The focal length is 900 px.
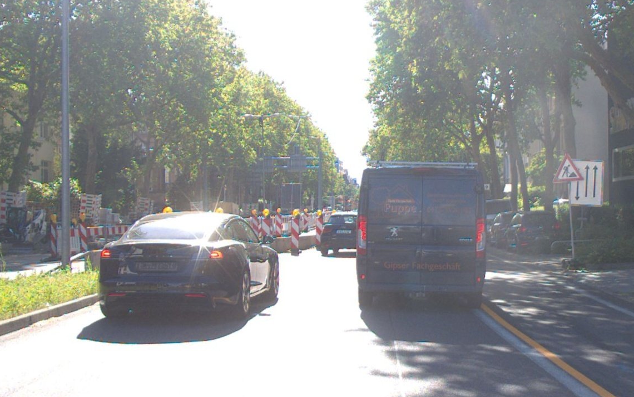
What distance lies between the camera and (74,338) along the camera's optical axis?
438 inches

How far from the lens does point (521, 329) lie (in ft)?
38.4

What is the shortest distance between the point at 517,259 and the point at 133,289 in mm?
19031

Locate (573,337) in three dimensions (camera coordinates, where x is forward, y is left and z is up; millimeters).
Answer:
(11141, -3242, -1678)

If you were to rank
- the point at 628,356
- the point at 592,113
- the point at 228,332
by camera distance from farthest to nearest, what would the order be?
1. the point at 592,113
2. the point at 228,332
3. the point at 628,356

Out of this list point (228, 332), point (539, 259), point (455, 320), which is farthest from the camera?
point (539, 259)

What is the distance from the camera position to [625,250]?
74.0ft

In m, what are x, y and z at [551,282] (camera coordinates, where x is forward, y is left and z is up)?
(19.53, -5.21, -1.78)

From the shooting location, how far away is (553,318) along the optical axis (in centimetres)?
1300

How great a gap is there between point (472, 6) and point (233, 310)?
11.9 m

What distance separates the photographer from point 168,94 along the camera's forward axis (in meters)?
61.7

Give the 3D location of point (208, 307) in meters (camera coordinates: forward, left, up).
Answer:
(11.58, 1.37, -1.32)

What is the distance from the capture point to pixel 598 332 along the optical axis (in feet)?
38.1

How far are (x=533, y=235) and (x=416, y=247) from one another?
61.5 ft

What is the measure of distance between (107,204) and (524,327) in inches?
2601

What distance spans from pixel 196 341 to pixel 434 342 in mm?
2826

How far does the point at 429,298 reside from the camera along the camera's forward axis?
43.1 feet

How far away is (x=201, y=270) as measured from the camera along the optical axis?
1172cm

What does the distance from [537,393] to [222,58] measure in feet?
199

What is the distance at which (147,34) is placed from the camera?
4733 cm

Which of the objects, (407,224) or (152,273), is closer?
(152,273)

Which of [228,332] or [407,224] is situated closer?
[228,332]

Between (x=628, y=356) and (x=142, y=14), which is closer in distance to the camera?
(x=628, y=356)
